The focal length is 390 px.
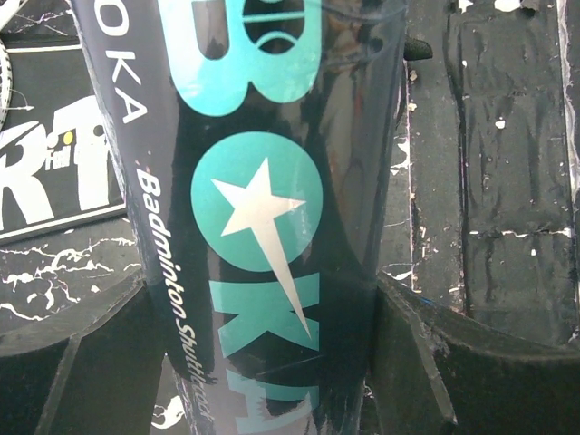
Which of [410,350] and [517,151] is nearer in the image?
[410,350]

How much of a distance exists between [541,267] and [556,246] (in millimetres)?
17

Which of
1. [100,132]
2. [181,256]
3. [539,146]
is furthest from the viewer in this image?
[100,132]

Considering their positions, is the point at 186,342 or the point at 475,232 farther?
the point at 475,232

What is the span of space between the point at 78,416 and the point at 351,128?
76 mm

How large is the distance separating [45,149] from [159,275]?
327 mm

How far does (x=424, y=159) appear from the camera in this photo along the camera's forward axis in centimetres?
29.7

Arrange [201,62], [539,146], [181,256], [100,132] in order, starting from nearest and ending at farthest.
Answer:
1. [201,62]
2. [181,256]
3. [539,146]
4. [100,132]

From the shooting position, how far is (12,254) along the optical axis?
35.1 cm

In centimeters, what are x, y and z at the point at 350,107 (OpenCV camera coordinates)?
(1.1, -2.0, 7.1)

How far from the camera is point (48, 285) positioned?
33.8 cm

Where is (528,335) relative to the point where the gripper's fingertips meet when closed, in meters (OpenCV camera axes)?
(0.162, 0.057, 0.107)

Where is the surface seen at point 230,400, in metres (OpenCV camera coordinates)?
(-0.016, 0.049, 0.104)

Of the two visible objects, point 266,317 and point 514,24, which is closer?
point 266,317

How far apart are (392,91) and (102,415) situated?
92mm

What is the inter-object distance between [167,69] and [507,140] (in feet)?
0.905

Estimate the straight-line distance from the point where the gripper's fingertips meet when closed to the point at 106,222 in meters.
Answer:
0.239

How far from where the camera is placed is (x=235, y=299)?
86 millimetres

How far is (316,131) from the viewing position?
7.0cm

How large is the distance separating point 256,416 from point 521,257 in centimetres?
22.8

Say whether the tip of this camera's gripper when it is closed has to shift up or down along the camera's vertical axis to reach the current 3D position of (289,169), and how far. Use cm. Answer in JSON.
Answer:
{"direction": "up", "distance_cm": 2.8}

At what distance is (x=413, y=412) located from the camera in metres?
0.092

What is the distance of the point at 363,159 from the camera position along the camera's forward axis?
0.078m

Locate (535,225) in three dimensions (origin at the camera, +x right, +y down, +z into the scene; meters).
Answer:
(0.161, 0.005, 0.265)

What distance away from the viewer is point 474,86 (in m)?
0.290

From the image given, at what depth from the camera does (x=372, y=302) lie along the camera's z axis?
109 mm

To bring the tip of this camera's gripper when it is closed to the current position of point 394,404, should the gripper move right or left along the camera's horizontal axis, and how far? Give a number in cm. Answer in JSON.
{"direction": "right", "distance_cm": 3.7}
